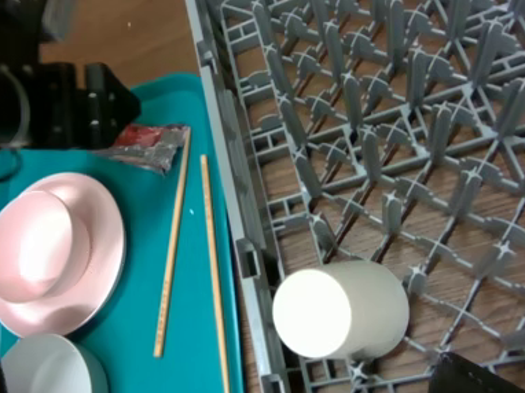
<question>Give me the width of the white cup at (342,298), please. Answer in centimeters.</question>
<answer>6.1 centimeters</answer>
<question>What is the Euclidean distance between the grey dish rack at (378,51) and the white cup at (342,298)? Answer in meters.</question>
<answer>0.263 meters</answer>
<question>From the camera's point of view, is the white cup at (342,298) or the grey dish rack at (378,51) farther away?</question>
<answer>The grey dish rack</answer>
